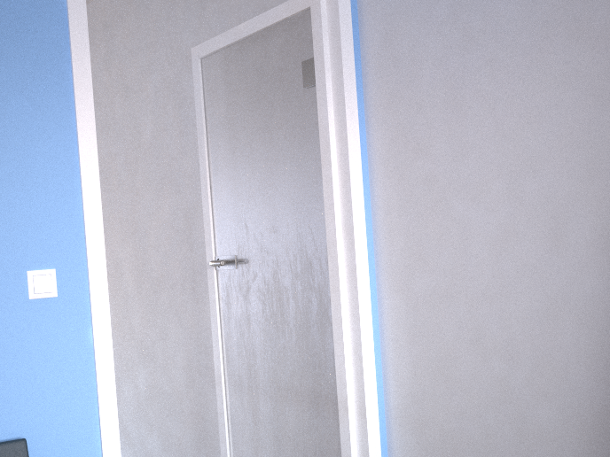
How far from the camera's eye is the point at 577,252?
7.05ft

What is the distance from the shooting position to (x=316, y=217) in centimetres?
295

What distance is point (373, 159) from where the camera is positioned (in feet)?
9.34

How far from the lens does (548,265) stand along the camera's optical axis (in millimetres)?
2231

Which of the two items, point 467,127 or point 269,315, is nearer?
point 467,127

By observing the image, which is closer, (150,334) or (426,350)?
(426,350)

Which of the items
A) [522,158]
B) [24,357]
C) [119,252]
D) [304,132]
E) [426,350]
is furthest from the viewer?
[119,252]

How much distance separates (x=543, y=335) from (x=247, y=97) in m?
1.62

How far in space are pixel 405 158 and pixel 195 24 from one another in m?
1.72

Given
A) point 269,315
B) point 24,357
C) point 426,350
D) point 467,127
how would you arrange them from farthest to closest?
point 269,315 > point 426,350 > point 467,127 > point 24,357

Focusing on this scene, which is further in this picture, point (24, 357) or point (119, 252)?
point (119, 252)

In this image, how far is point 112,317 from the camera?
517 cm

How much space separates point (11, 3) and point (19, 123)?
0.33 metres

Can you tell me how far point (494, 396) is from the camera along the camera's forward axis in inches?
95.0

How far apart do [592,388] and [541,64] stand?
35.5 inches

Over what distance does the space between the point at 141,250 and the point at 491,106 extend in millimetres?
2817

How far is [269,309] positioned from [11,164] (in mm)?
1352

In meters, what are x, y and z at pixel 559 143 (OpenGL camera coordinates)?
(0.70, 0.23, -2.18)

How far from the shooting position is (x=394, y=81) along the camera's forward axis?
2740mm

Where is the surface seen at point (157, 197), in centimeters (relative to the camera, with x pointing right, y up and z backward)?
(-84, 18, -445)

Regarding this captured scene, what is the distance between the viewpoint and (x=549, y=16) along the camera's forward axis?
220 centimetres

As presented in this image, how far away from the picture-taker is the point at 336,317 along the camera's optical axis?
2.87 m

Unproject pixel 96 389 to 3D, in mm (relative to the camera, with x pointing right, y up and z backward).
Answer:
(-611, -471, -2261)
